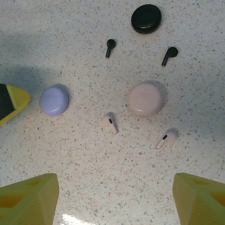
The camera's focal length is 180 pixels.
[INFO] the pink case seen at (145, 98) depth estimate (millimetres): 256
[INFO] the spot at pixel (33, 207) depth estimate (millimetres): 67
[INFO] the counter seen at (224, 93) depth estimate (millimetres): 250
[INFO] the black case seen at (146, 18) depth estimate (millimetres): 290
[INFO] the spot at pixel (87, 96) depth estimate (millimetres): 303
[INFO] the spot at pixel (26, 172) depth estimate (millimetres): 297
